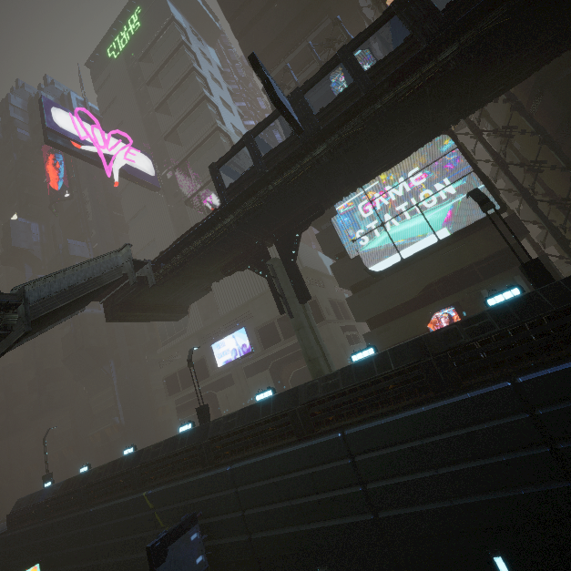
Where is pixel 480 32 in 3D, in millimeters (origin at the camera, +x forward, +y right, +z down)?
(11187, 7470, -9700)

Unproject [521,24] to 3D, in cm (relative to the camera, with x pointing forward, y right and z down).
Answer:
(1109, 896, -992)

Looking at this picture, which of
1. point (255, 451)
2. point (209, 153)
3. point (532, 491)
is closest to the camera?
point (532, 491)

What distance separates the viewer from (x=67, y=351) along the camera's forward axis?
144ft

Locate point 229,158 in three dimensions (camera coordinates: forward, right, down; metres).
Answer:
(16.51, -3.19, -7.22)

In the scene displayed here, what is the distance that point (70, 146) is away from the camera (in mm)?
32681

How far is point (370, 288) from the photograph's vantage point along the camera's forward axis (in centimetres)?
2187

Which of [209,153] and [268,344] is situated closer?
[268,344]

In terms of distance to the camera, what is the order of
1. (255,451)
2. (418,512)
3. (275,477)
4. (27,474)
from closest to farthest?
(418,512), (275,477), (255,451), (27,474)

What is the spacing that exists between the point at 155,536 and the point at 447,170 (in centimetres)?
2803

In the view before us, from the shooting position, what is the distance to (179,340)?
37.3 meters

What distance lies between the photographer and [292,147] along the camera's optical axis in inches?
571

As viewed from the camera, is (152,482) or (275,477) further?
(152,482)

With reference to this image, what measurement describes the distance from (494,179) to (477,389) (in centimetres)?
2044

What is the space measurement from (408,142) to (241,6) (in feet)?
101

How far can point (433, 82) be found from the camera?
12129 millimetres

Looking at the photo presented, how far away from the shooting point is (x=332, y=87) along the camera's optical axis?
76.8 ft

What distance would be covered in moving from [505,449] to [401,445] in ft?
9.98

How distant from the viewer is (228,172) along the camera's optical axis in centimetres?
1877

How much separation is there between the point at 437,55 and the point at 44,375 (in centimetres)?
6135

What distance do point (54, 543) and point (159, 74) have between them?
57.8 meters

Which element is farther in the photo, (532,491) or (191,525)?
(191,525)

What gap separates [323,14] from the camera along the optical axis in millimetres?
27761
